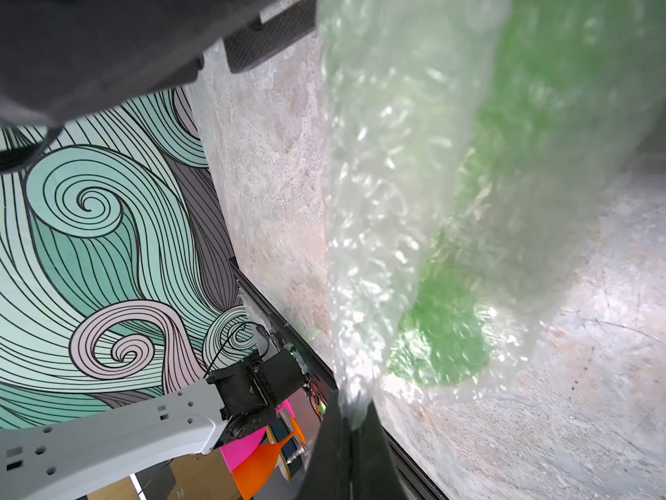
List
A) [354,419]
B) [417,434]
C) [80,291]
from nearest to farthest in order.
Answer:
[354,419], [417,434], [80,291]

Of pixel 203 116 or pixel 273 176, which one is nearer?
pixel 273 176

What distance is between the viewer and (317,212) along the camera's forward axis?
0.260m

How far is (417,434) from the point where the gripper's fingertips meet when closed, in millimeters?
211

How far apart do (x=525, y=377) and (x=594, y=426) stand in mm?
31

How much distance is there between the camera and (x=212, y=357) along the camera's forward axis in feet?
2.368

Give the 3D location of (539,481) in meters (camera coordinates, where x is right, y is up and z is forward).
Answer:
(0.124, -0.129, 0.164)

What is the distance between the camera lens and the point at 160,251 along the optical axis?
22.73 inches

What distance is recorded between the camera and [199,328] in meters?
0.675

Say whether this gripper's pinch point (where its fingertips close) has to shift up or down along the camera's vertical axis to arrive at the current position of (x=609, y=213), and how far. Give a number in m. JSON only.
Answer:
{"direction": "up", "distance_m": 0.062}

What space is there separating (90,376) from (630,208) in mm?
791

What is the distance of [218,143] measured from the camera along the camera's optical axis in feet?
1.384

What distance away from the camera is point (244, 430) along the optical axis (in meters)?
0.389

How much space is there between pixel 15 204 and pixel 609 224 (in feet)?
2.233

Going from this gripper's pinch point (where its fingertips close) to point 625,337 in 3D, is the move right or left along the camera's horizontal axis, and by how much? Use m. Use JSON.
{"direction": "right", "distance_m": 0.110}

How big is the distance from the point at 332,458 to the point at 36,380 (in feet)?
2.362

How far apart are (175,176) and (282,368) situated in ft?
1.292

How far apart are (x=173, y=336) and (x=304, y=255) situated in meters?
0.492

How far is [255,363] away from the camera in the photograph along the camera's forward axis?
0.445 meters

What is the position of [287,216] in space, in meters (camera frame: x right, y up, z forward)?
(-0.050, 0.035, 0.314)

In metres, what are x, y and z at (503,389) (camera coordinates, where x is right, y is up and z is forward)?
(0.100, -0.076, 0.160)

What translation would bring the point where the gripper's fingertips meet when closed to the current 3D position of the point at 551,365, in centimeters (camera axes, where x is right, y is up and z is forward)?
(10.2, -0.3, 3.8)

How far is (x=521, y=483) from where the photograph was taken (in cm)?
17.6

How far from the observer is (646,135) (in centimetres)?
8.1

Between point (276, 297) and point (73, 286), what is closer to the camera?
point (276, 297)

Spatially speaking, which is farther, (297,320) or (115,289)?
(115,289)

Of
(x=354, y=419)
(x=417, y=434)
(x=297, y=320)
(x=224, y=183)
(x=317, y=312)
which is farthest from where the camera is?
(x=224, y=183)
